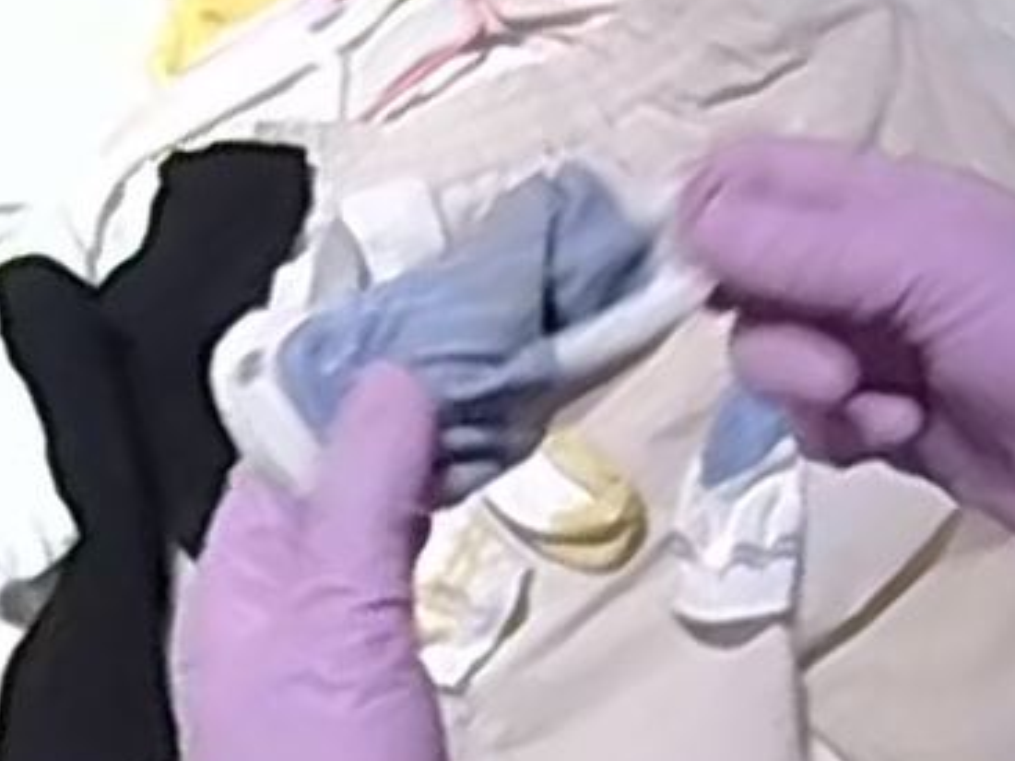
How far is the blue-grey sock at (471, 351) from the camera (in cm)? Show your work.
Edge pixels: (246, 462), (671, 246)
Actual span ≈ 9.3 cm
Span in the image = sqrt((671 - 246)^2 + (462 - 246)^2) = 477 px
Focal length ≈ 2090 px
Depth = focal length * actual span / span in the image = 2090 * 9.3 / 477 = 40.7 cm
